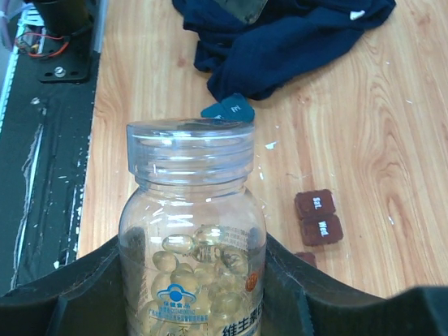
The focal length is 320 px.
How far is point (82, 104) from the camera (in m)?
0.416
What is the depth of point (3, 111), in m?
0.412
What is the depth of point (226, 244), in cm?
8.7
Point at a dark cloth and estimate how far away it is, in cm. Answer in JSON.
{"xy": [298, 36], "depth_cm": 37.5}
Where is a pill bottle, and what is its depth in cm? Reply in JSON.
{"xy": [191, 227], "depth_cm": 8.5}
